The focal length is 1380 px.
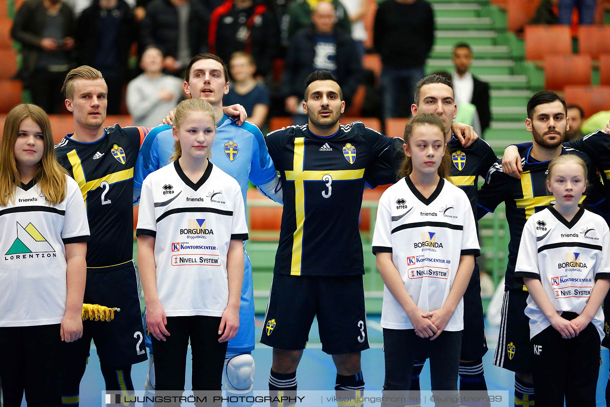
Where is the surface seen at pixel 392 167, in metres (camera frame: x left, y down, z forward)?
(-0.54, -0.22, 8.58)

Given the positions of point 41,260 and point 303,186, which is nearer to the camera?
point 41,260

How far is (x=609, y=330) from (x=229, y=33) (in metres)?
10.8

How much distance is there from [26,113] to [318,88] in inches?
82.4

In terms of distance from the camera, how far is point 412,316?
22.9 ft

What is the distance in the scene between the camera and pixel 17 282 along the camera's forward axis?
22.3 feet

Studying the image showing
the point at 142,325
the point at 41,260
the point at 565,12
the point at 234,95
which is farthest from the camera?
the point at 565,12

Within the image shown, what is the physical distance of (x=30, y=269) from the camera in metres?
6.85

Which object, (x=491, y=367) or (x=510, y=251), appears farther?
(x=491, y=367)

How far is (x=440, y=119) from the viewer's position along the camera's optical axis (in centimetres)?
757

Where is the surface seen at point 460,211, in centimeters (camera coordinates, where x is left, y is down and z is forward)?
(-82, 4, 730)

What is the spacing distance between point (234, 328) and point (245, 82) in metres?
10.7

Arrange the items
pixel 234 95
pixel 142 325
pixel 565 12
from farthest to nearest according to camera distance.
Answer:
pixel 565 12, pixel 234 95, pixel 142 325

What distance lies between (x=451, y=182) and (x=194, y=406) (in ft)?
10.1

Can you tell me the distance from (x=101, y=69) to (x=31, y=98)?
1335mm

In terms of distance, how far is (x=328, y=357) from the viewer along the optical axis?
511 inches

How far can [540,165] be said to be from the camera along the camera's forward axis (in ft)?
27.3

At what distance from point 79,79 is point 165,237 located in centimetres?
155

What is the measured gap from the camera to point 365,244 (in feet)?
53.2

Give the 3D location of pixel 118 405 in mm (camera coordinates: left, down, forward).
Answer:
(1078, 1166, 7969)

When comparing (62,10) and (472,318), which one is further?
(62,10)

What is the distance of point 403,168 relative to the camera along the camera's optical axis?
25.6 feet

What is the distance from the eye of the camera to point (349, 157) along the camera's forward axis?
8531 mm
